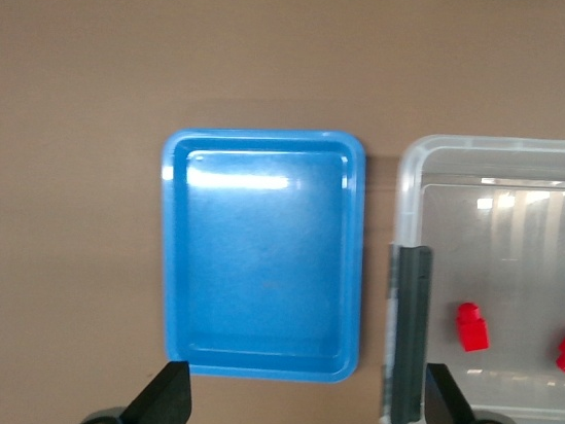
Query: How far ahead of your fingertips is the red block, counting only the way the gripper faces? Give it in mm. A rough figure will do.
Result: 341 mm
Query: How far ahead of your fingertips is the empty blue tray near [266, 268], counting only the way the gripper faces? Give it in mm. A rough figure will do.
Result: 392 mm
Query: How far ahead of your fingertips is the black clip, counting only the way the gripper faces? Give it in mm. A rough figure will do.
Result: 211 mm
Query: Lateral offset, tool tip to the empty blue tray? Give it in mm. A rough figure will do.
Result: Left by 83 mm
